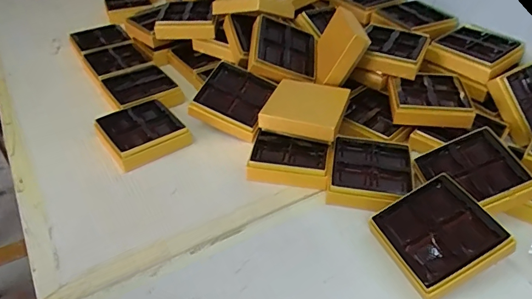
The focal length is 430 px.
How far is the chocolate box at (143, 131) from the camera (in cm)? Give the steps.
Edges: (106, 148), (177, 117)
Real span ≈ 10.5 cm
Span in the image = √((177 - 106)² + (148 - 117)²) = 77 px
Distance = focal length · real span / span in the image = 430 · 10.5 / 77 = 58.6 cm
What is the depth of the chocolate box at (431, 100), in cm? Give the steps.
Edges: (389, 98), (472, 102)
Real span ≈ 11.2 cm
Span in the image = √((472 - 389)² + (102 - 98)²) = 83 px
Distance = focal length · real span / span in the image = 430 · 11.2 / 83 = 58.0 cm
